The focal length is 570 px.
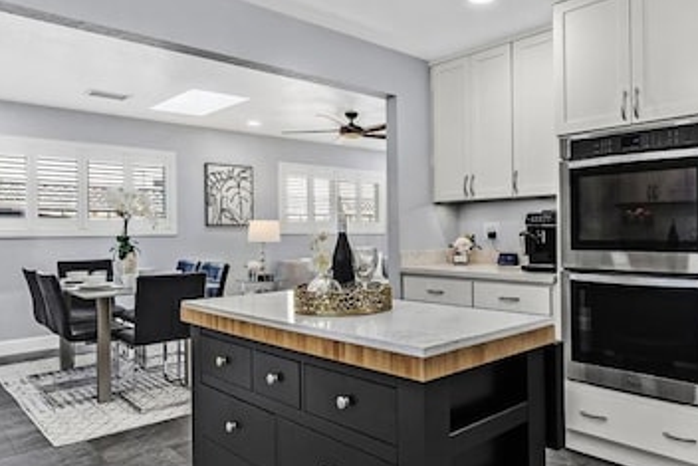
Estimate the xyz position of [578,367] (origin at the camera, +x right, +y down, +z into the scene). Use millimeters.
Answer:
(1221, 715, 2925)

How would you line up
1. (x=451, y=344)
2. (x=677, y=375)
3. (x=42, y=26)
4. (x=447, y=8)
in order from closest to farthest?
(x=451, y=344) → (x=677, y=375) → (x=447, y=8) → (x=42, y=26)

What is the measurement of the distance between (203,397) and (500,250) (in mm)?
2617

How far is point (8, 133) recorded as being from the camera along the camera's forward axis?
20.1 ft

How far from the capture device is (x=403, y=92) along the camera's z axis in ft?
13.5

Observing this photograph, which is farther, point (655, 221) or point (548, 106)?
point (548, 106)

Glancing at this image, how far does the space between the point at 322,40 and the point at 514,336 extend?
103 inches

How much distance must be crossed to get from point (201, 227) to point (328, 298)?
5.88 metres

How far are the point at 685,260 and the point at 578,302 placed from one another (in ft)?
2.01

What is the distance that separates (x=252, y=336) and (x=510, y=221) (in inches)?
107

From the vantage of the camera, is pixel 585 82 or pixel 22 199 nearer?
pixel 585 82

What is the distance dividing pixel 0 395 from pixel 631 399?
443cm

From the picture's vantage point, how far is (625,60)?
2714mm

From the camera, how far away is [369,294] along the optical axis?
6.15 feet

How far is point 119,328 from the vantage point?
16.0 ft

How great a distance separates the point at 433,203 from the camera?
170 inches

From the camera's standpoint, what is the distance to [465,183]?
13.2 feet

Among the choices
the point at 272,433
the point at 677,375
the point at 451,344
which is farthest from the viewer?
the point at 677,375

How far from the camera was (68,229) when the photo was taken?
254 inches

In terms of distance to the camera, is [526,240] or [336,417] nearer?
[336,417]

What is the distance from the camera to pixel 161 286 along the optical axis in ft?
14.3

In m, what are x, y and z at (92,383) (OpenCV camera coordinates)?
(-2.03, 1.21, 4.86)

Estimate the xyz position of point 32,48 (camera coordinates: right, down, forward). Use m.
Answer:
(-2.26, -1.34, 4.42)
